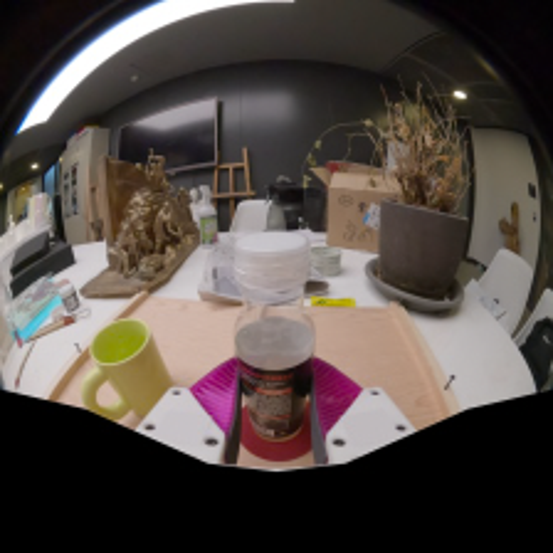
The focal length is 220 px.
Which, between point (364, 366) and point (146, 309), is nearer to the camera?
point (364, 366)

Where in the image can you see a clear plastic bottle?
(272,371)

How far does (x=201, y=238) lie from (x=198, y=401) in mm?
744

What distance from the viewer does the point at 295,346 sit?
0.101 metres

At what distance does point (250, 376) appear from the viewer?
106 millimetres

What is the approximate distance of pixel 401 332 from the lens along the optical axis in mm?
319

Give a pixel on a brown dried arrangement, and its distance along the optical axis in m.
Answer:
(425, 164), 0.353 m

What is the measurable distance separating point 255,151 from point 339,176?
1769 mm

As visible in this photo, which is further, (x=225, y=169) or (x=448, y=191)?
(x=225, y=169)

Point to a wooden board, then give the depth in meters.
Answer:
(186, 334), 0.329 meters

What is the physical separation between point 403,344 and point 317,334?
0.484 ft

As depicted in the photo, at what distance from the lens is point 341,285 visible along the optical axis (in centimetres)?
49.7

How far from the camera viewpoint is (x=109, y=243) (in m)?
0.499

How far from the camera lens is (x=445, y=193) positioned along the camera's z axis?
1.043ft

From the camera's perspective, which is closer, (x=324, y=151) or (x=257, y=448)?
(x=257, y=448)

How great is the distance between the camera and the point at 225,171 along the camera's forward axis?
218.6 cm

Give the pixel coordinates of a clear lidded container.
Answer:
[270,265]

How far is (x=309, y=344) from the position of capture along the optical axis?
106 mm

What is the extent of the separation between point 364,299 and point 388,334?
0.121 meters

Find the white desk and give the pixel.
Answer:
(482, 366)

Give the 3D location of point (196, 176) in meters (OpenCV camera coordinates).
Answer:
(-0.953, -1.154, 2.205)

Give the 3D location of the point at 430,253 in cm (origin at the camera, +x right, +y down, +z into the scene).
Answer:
(29.0, -4.2, 33.2)
